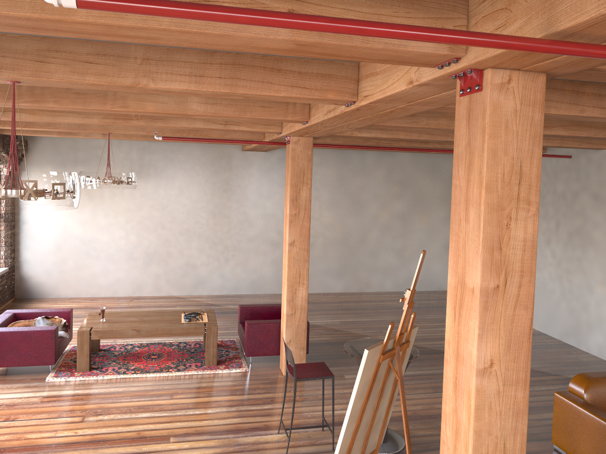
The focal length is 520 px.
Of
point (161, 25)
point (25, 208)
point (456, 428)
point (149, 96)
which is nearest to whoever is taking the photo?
point (161, 25)

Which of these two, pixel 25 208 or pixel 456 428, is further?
pixel 25 208

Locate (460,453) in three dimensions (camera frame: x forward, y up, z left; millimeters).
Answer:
(2492, -1194, -750)

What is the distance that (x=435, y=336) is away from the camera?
8708mm

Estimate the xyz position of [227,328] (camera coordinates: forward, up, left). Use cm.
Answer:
(874, -211, 126)

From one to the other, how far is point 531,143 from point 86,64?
8.69 feet

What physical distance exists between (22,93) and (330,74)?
9.15ft

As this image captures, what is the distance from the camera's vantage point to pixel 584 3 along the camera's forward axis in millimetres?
1619

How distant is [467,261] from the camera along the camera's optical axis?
8.09 feet

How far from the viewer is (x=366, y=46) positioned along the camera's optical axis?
2.19 metres

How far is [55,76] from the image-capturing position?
129 inches

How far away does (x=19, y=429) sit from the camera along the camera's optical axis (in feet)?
16.9

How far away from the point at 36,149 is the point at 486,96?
9959 mm

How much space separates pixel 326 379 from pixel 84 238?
6.26 m

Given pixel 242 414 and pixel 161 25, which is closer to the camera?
pixel 161 25

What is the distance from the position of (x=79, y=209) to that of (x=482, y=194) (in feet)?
31.8

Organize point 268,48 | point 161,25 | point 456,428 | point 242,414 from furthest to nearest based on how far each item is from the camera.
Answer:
1. point 242,414
2. point 456,428
3. point 268,48
4. point 161,25

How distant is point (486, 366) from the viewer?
7.86 ft

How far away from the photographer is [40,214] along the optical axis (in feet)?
33.9

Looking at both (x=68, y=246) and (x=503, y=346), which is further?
(x=68, y=246)

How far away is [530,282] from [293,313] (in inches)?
181

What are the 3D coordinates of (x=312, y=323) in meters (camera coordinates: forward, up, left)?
(9.25, -2.12, -0.16)

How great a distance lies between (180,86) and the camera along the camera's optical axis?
3443 millimetres
